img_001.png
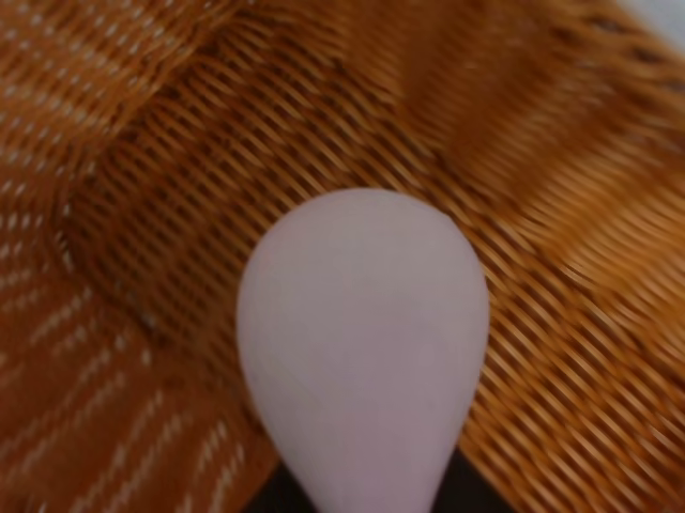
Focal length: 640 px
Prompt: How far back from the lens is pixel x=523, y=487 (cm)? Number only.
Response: 21.7

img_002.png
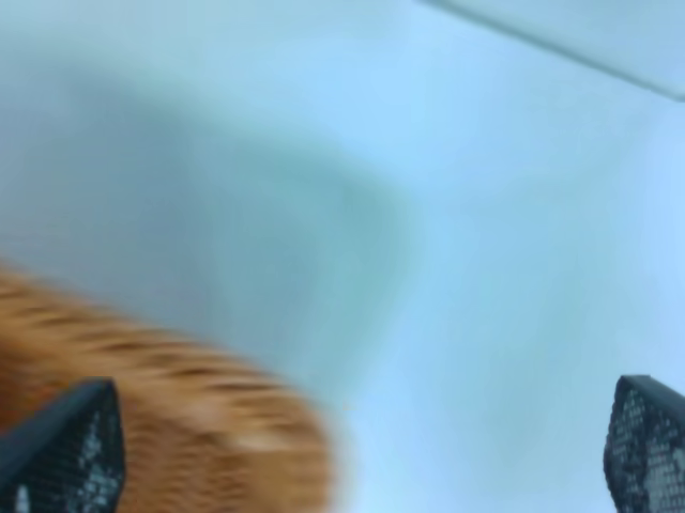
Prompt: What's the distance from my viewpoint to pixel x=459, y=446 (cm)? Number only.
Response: 30.5

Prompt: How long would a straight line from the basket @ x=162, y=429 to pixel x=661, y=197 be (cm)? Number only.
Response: 25.6

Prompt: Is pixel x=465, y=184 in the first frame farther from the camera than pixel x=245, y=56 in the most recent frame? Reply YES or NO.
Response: NO

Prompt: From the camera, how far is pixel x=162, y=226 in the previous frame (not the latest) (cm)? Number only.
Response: 22.1

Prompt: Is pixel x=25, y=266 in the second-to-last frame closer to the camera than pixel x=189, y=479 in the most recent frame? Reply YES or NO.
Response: YES

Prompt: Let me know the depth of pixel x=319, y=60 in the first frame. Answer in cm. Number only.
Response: 22.1

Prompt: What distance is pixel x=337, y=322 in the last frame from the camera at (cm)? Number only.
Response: 31.1

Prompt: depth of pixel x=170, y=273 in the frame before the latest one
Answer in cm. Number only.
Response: 22.0

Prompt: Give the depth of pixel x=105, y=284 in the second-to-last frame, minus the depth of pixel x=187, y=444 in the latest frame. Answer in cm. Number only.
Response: -6.8

